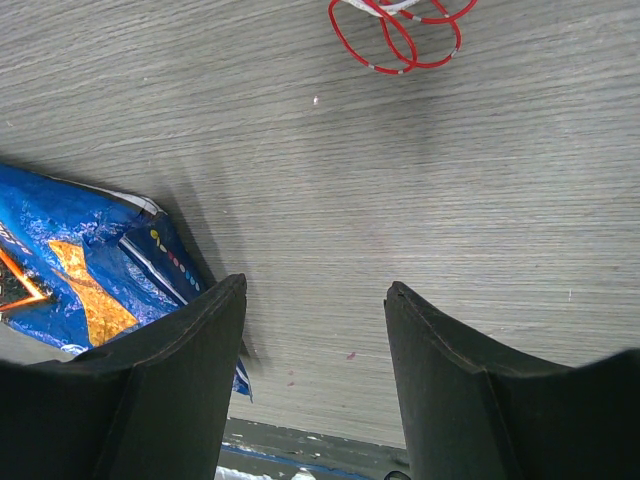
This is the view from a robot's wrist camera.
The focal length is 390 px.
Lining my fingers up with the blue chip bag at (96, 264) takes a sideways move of 5 inches left.
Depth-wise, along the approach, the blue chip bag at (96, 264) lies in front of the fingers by 2 inches.
